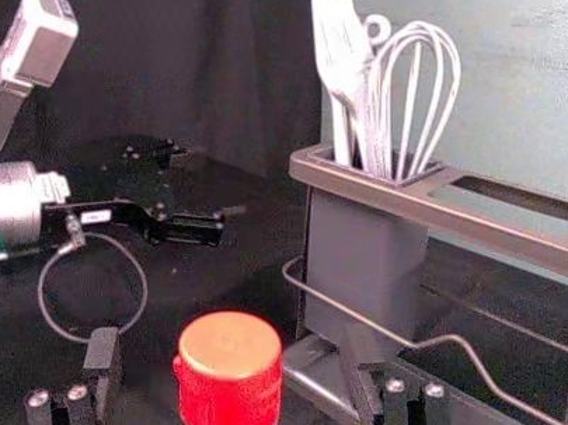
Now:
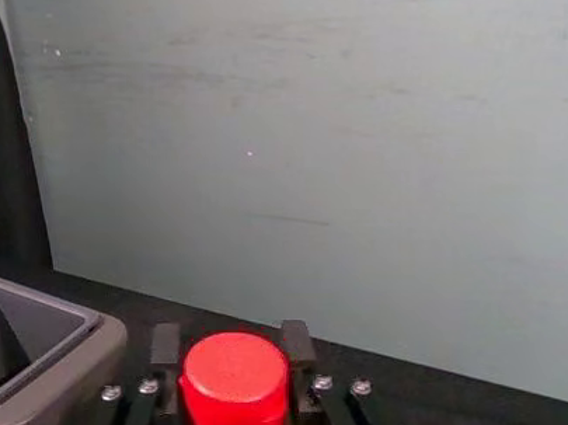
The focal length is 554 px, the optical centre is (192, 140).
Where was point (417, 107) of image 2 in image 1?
out of view
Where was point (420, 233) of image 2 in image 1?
out of view
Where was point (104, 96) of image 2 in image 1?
hidden
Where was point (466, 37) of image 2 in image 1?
out of view
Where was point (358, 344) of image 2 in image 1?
out of view
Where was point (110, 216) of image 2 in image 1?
hidden
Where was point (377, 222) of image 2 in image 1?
out of view
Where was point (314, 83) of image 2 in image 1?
out of view
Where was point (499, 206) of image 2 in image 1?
out of view
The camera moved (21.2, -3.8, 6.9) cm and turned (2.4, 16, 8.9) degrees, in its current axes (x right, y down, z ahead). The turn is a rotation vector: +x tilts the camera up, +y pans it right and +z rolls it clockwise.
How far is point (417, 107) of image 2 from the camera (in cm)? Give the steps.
Same point in image 1: out of view, so can't triangulate
Depth ≈ 62.3 cm
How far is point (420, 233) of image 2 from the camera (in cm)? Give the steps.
Same point in image 1: out of view, so can't triangulate
Depth ≈ 66.9 cm
